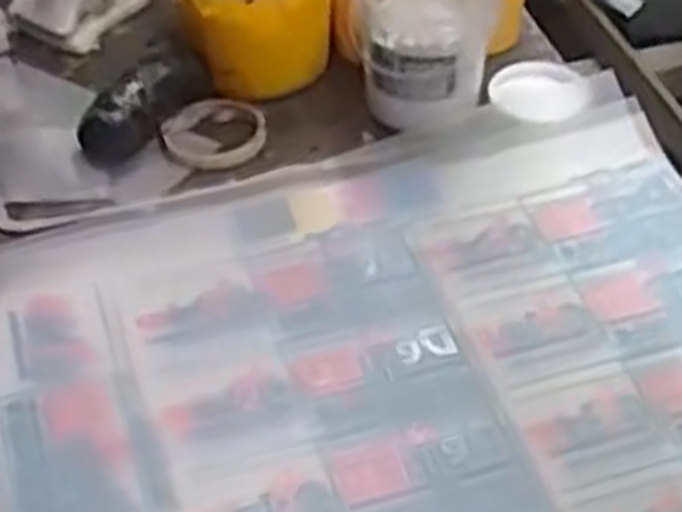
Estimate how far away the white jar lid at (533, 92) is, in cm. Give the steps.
Edges: (487, 92), (591, 92)
Physical span ≈ 9.8 cm
Span in the image = 591 - 487 = 104 px
Focal length ≈ 1130 px
Distance = focal length × physical span / span in the image = 1130 × 9.8 / 104 = 106.5 cm
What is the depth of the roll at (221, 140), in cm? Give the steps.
Edges: (160, 135), (268, 135)
Physical span ≈ 9.7 cm
Span in the image = 268 - 160 = 108 px
Distance = focal length × physical span / span in the image = 1130 × 9.7 / 108 = 101.5 cm
